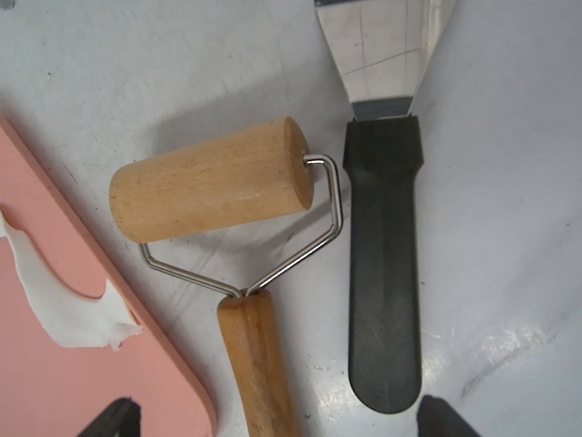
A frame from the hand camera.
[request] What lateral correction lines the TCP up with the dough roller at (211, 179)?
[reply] I'd say 3.0 cm to the left.
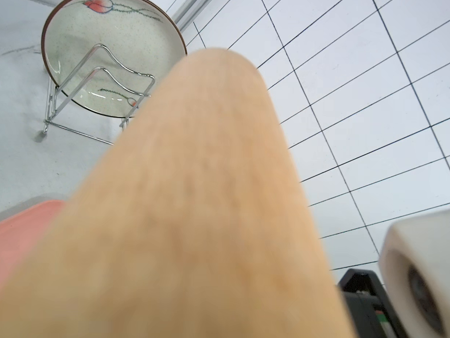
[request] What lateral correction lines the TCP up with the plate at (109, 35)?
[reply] I'd say 11.1 cm to the left.
